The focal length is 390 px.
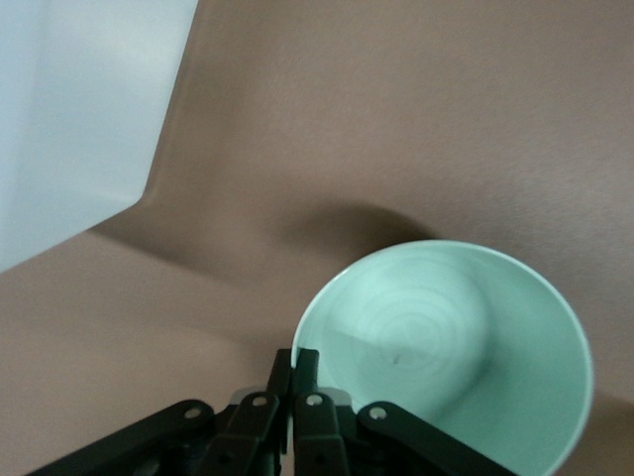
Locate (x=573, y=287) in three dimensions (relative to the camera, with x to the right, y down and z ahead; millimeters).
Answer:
(120, 21, 180)

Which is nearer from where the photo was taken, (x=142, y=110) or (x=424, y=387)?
(x=142, y=110)

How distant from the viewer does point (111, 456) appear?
0.301 feet

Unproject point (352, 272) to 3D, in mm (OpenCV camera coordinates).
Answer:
(15, 14, 180)

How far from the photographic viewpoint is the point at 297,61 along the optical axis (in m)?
0.159

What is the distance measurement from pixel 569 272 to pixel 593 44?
0.097 m

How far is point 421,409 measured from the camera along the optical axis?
19.9cm

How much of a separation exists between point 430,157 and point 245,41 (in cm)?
9.2

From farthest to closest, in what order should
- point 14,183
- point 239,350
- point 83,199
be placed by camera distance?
point 239,350 → point 83,199 → point 14,183

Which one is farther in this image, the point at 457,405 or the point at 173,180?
the point at 457,405

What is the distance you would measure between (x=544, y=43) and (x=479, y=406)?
0.164 metres

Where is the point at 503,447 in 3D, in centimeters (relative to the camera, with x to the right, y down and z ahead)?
(8.1, 9.0, 16.7)

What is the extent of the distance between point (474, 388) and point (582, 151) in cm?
12.2

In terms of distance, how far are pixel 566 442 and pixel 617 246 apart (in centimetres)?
9.0

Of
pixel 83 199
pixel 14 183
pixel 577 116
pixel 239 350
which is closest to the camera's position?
pixel 14 183

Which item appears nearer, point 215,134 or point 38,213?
point 38,213

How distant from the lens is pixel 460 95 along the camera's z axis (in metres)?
0.161

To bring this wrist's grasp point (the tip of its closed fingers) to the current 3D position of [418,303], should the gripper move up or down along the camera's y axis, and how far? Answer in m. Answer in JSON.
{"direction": "up", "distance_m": 0.032}

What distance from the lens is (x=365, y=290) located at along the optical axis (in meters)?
0.186

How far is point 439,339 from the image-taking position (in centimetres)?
19.4

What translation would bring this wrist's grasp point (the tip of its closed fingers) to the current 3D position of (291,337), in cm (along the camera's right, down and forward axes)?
(-0.4, -1.5, 2.7)

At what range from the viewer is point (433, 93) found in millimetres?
161

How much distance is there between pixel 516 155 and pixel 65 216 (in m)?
0.174

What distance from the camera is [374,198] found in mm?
172

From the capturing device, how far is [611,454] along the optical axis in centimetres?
20.2

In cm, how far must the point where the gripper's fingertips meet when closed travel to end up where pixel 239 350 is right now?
4.2

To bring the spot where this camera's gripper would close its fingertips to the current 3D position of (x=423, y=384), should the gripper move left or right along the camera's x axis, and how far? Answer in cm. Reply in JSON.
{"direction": "right", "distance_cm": 6.4}
